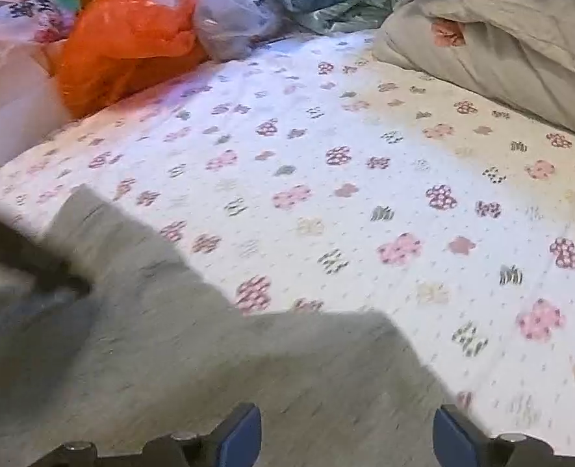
Which is the more faraway one, the orange plastic bag at (123,35) or the point at (518,189)?
Answer:
The orange plastic bag at (123,35)
Between the point at (516,271) and the point at (496,431), which is at greater depth?
Answer:
The point at (516,271)
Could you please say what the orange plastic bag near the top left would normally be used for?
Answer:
A plastic bag is normally used for holding and carrying things.
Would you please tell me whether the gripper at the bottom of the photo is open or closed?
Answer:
The gripper appears to be open, as its two fingers are apart.
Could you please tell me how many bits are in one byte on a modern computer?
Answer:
Eight bits.
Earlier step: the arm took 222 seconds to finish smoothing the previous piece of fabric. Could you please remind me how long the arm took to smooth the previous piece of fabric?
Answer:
It took 222 seconds to smooth the previous piece of fabric.
Let me know how far beyond the point at (194,363) the point at (460,108) sits along the viewing direction.
Answer:
Approximately 10.1 inches
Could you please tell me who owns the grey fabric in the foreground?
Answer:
I'm sorry, but I can't tell from the photo who owns the grey fabric.
